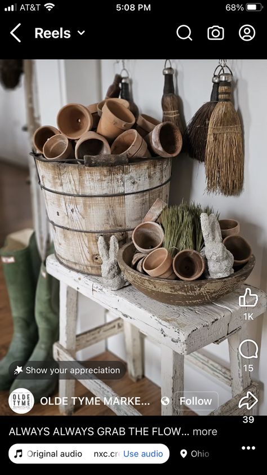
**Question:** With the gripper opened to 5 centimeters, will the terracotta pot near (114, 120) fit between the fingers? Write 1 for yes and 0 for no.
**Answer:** 0

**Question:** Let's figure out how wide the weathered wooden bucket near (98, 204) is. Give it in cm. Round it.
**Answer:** Somewhere near 30 centimeters.

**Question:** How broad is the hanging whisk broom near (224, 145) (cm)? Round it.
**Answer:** I'd estimate 8 centimeters.

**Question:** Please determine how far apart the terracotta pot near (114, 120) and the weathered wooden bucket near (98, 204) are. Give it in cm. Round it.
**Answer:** About 20 centimeters apart.

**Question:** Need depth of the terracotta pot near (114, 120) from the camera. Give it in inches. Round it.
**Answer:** Roughly 63 inches from the viewpoint.

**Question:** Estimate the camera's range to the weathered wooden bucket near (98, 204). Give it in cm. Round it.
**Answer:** The depth is 156 centimeters.

